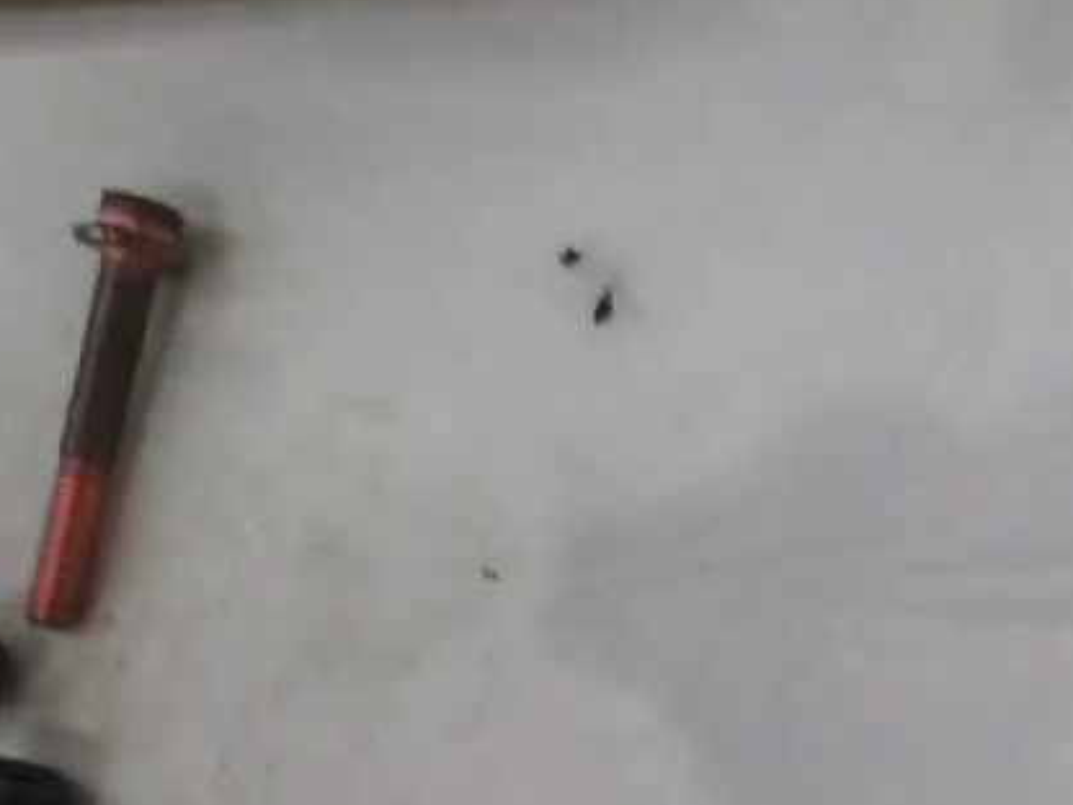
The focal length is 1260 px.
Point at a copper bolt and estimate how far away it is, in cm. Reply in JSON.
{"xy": [137, 230], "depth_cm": 21.4}
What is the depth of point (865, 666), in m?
0.189
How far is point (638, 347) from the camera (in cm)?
20.2
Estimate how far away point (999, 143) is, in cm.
19.0
